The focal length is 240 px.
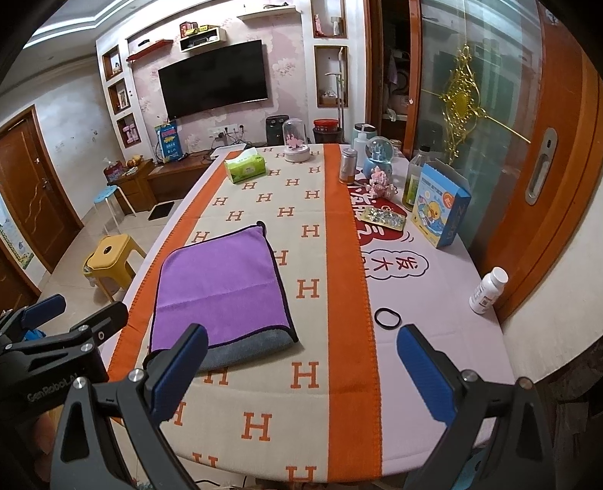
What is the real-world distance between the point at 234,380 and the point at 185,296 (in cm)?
21.9

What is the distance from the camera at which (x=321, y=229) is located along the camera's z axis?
0.587m

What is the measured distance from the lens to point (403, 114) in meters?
1.504

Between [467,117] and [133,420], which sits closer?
[133,420]

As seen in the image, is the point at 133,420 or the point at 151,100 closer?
the point at 133,420

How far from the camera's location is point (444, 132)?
63.9cm

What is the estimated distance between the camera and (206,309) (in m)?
0.428

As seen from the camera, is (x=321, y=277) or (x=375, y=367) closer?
(x=375, y=367)

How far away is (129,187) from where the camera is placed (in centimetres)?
198.8

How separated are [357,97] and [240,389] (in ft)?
7.261

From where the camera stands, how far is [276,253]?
1.758 feet

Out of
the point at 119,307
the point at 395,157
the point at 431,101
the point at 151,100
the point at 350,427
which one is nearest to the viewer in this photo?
the point at 119,307

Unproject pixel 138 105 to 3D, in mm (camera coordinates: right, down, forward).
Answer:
(-1787, -1572, 1757)

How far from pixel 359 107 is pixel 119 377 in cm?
230.8

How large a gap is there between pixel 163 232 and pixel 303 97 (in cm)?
191.8

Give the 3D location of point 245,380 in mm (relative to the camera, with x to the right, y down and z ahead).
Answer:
(-91, 220, 328)

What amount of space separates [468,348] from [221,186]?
87.3 centimetres

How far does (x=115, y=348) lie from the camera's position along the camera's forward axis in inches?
14.04

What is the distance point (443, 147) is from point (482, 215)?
0.306 m

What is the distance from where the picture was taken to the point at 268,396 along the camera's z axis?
308 mm

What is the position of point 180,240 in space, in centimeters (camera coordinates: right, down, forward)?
(-34.1, -1.7, 60.0)

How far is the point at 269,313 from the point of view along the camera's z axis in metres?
0.418

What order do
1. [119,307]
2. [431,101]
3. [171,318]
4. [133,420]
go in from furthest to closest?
[431,101]
[171,318]
[119,307]
[133,420]
